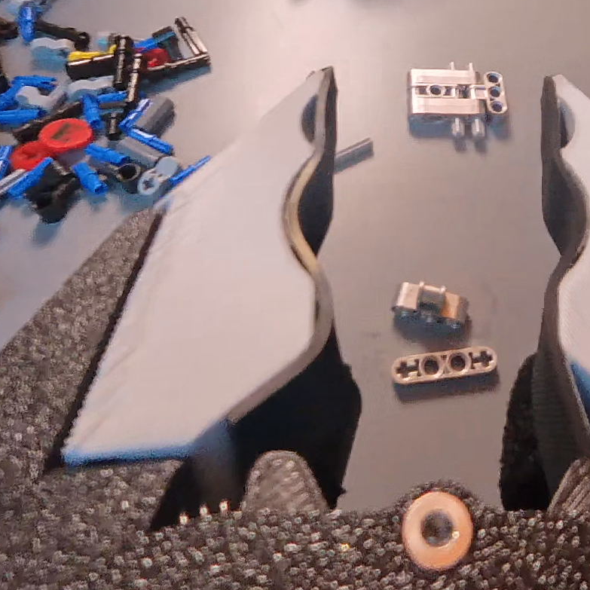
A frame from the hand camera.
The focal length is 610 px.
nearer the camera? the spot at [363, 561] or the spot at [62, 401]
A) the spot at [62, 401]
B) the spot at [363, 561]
B
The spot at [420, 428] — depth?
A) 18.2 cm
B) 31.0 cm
A
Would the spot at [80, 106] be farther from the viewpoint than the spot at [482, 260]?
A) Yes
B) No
A
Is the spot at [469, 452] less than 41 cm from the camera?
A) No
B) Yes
B
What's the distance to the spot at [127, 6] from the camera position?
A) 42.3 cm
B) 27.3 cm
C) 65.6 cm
B
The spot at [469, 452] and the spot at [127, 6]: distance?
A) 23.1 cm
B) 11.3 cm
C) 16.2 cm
A
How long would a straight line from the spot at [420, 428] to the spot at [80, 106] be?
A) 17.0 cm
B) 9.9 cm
A
